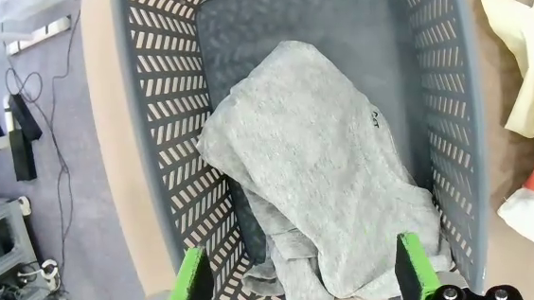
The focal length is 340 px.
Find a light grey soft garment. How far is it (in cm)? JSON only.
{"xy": [306, 146], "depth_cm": 25.0}
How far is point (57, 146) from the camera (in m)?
1.405
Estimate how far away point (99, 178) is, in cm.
139.2
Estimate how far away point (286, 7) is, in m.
0.301
